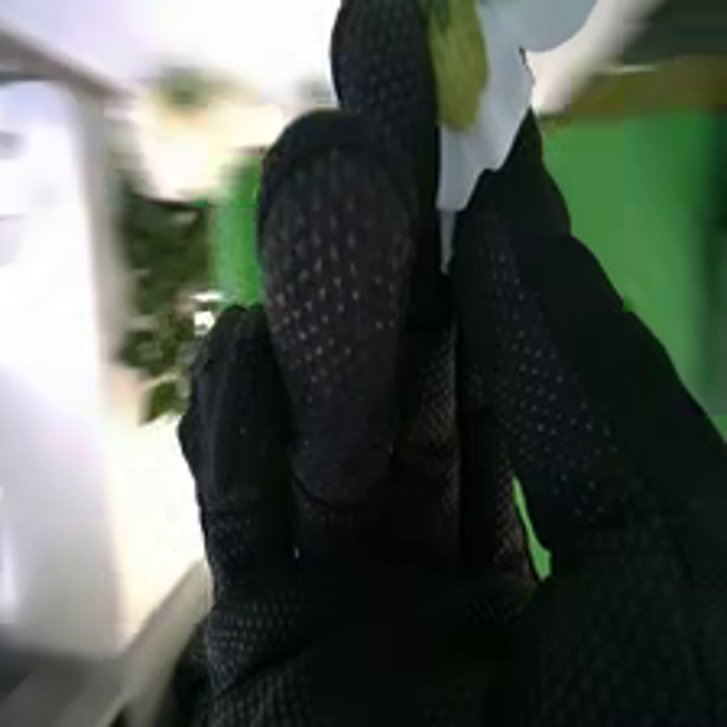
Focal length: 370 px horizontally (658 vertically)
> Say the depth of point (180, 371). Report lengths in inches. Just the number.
115.1
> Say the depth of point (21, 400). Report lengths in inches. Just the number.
103.2
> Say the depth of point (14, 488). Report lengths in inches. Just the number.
106.3
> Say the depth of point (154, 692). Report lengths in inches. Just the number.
121.2
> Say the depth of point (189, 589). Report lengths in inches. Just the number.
141.9
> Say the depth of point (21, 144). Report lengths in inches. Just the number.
95.4
